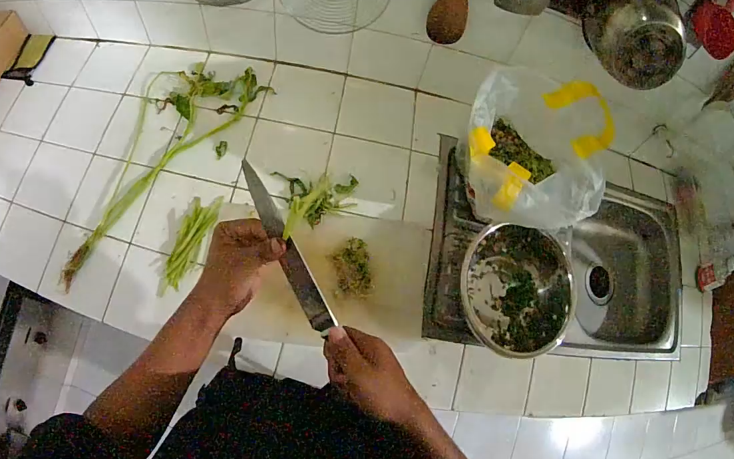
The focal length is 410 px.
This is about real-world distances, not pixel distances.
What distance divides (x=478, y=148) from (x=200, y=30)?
0.644 m

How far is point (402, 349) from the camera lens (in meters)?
0.671

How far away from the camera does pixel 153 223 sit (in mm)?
649

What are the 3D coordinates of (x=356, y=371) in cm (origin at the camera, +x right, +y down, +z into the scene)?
(-0.5, 13.9, 38.9)

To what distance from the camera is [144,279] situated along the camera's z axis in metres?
0.619

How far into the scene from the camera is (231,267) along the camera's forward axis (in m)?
0.419

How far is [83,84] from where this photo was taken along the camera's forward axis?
726mm

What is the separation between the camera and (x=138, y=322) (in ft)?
1.960

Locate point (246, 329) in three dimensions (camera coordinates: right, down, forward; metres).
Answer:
(-0.191, 0.168, 0.642)

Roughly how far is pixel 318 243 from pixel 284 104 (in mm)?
305

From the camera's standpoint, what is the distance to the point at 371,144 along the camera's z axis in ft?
2.609

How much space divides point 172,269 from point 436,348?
468 mm

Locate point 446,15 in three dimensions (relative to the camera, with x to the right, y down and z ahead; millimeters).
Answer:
(152, -345, 618)

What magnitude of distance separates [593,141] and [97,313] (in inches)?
36.12

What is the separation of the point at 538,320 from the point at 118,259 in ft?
2.516

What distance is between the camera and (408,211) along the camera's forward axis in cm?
75.7

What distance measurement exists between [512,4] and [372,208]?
1.381ft

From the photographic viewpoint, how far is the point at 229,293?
0.418 metres
